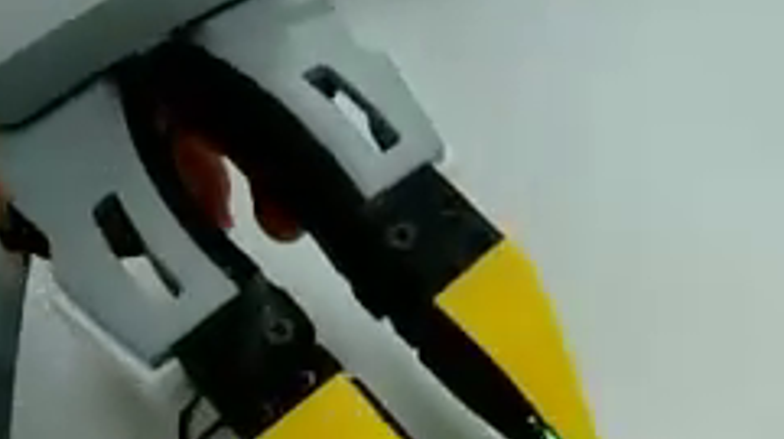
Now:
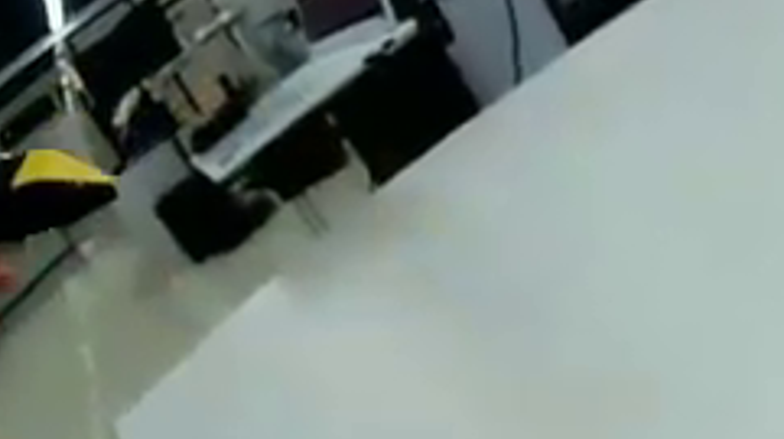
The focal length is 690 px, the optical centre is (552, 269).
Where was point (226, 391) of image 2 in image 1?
hidden
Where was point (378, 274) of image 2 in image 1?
[384, 23]
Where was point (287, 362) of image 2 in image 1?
hidden
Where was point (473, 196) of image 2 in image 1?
out of view
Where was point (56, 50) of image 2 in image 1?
out of view
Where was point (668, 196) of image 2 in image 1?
[708, 39]
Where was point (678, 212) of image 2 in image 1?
[712, 54]
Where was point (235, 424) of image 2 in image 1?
hidden
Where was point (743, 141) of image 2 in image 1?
out of view
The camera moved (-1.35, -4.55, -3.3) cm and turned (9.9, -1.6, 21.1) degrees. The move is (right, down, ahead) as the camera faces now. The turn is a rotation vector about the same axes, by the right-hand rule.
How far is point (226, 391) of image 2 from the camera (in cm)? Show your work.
In image 1: hidden, so can't triangulate
Depth ≈ 45.6 cm
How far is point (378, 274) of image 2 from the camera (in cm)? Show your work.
In image 1: (384, 23)
Lens distortion: too large to triangulate
Depth ≈ 49.5 cm
